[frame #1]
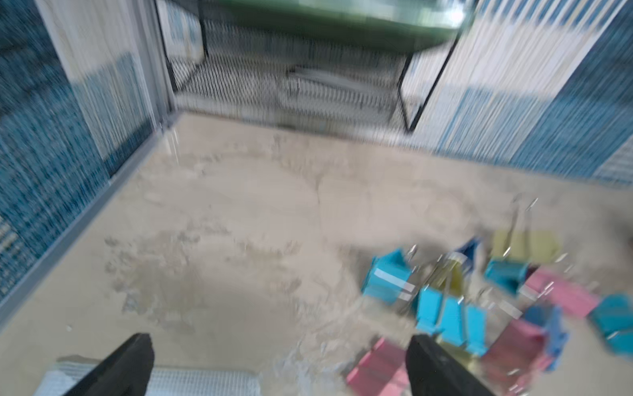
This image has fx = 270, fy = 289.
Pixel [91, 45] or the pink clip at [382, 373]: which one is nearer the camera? pink clip at [382, 373]
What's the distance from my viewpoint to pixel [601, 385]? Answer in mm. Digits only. 263
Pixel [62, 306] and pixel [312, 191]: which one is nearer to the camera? pixel [62, 306]
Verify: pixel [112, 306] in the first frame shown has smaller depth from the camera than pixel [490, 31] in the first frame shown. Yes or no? Yes
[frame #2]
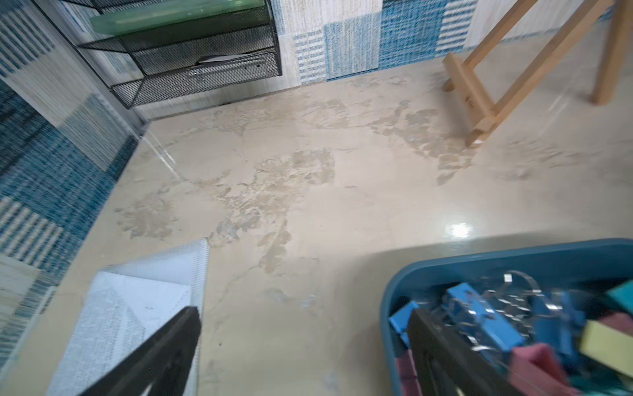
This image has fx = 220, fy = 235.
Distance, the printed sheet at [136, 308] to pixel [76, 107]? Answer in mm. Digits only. 437
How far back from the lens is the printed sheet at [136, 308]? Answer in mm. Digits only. 266
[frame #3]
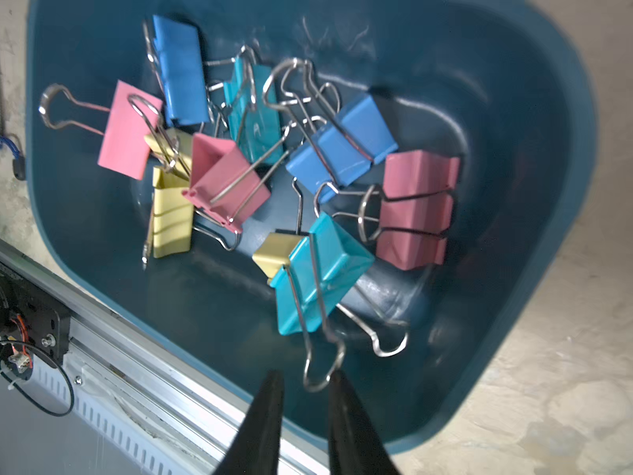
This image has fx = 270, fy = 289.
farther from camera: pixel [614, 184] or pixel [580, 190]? pixel [614, 184]
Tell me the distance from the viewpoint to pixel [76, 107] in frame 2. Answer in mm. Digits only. 451
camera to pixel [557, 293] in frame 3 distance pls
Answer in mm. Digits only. 139
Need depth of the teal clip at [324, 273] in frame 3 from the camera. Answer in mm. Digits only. 127
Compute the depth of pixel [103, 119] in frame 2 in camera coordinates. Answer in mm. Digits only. 505
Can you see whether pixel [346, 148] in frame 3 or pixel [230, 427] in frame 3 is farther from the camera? pixel [230, 427] in frame 3
